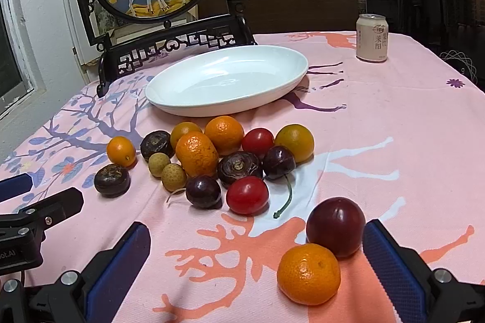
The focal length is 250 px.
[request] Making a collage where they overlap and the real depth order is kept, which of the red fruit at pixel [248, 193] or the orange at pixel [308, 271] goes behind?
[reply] The red fruit
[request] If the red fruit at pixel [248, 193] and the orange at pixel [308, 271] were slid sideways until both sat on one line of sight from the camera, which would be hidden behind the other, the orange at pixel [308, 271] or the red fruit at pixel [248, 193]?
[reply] The red fruit
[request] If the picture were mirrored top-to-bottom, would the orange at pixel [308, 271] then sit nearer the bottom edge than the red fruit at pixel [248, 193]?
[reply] No
